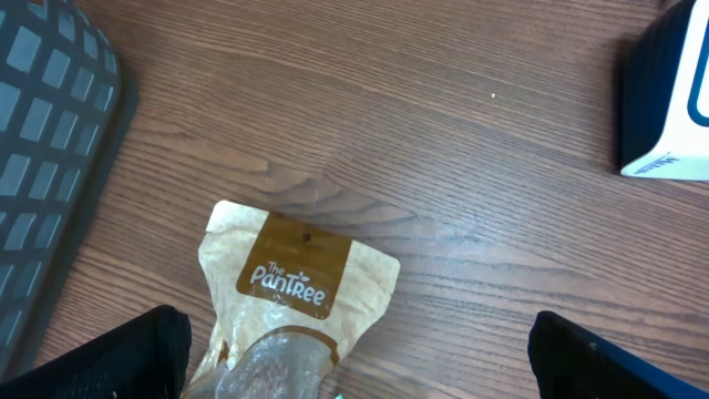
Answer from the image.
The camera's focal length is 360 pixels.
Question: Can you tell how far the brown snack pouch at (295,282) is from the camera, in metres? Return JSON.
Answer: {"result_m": 0.252}

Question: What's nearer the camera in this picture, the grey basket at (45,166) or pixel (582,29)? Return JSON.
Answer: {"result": "grey basket at (45,166)"}

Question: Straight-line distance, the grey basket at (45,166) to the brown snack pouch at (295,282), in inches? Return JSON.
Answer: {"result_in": 7.1}

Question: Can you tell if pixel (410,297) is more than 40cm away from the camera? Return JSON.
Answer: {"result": false}

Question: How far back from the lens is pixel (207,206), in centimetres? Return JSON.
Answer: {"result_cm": 30.8}

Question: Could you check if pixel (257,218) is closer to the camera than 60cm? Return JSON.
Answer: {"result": true}

